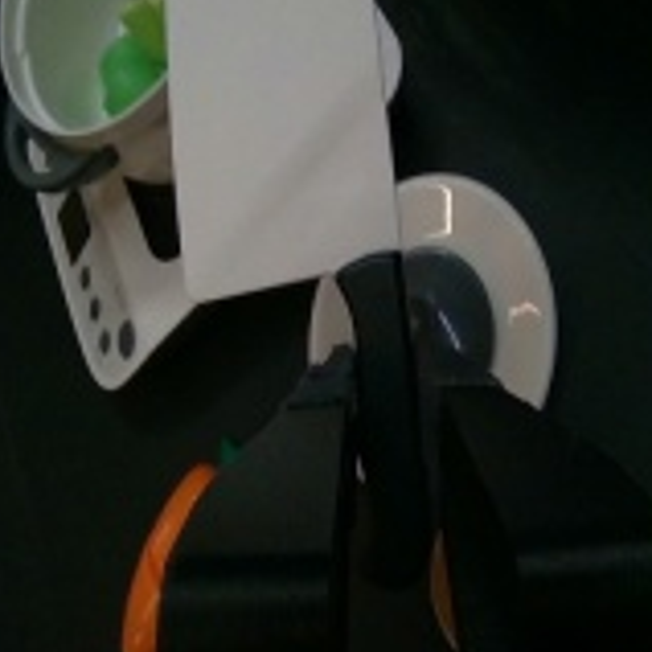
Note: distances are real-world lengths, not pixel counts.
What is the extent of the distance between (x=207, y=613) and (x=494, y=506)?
37 millimetres

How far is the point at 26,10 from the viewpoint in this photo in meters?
0.283

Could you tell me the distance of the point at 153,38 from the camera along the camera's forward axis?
0.904 ft

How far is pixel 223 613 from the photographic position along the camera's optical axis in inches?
2.86

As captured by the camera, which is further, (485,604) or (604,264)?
(604,264)

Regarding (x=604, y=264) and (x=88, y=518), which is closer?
(x=604, y=264)

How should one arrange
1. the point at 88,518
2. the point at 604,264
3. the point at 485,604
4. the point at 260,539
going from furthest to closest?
1. the point at 88,518
2. the point at 604,264
3. the point at 485,604
4. the point at 260,539

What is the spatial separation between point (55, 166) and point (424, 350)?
194 millimetres

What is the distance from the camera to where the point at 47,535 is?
0.976 feet

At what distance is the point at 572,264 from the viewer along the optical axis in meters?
0.232

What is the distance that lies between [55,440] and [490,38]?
0.777ft

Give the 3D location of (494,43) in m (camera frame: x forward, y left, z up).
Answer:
(0.261, -0.069, 0.087)

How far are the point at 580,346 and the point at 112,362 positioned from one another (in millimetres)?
194

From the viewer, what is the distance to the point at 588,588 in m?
0.071

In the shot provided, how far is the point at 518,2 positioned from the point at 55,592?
275 mm

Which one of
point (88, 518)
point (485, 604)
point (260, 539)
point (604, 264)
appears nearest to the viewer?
point (260, 539)

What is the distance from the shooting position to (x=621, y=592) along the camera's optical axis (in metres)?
0.071

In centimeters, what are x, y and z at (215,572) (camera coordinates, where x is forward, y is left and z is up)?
(7.5, 1.3, -2.1)

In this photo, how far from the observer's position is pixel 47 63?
0.287 m

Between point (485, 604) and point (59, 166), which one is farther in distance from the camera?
point (59, 166)

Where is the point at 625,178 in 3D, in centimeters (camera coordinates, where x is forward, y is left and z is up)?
(23.0, -10.9, 4.0)

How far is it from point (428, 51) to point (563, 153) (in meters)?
0.068

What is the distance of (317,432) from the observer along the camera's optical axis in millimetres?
103
